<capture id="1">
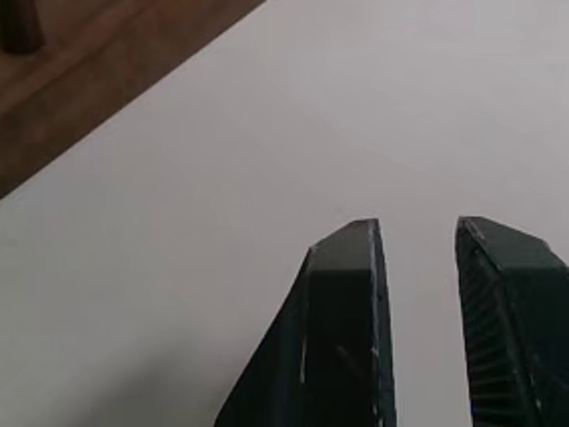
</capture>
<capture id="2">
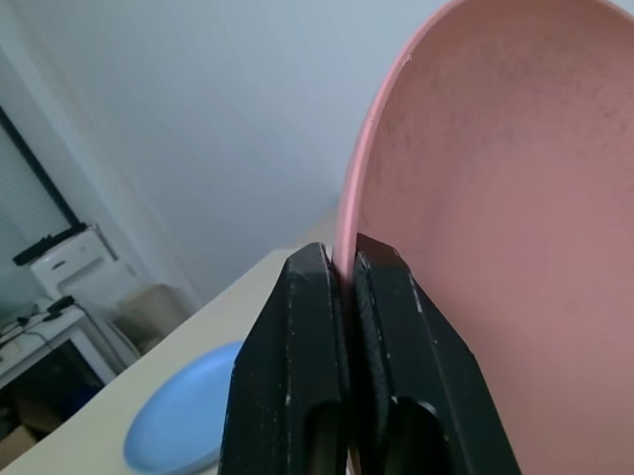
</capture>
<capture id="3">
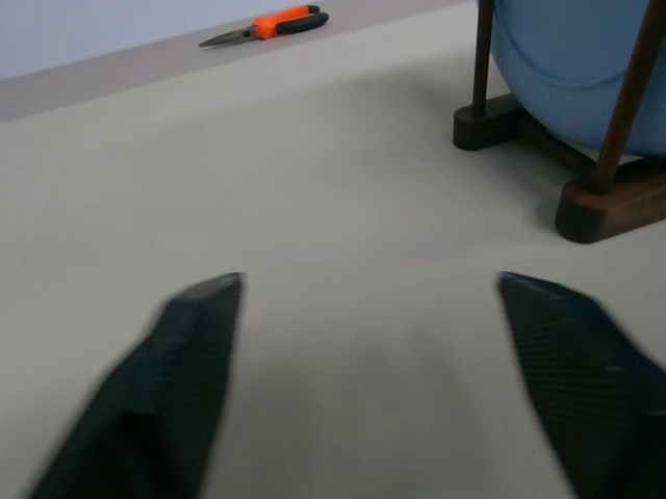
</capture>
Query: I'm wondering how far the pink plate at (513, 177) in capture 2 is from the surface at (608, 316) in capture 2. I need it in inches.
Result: About 2.1 in, straight-line.
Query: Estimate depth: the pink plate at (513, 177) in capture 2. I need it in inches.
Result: It's 5.6 in away.
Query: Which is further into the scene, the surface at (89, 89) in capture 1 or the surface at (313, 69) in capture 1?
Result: That would be the surface at (313, 69) in capture 1.
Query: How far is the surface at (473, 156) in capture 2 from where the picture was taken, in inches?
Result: That's 5.3 in.
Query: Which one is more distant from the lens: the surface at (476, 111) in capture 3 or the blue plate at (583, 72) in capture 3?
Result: Looks like the surface at (476, 111) in capture 3.
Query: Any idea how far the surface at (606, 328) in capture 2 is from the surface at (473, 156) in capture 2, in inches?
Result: I'd say 2.7 in.
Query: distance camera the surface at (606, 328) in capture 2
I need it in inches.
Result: About 5.9 in from the camera.
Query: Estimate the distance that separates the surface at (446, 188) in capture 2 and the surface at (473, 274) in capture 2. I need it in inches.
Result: Just about 0.9 in.
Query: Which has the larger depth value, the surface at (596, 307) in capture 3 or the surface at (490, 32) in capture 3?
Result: That would be the surface at (490, 32) in capture 3.
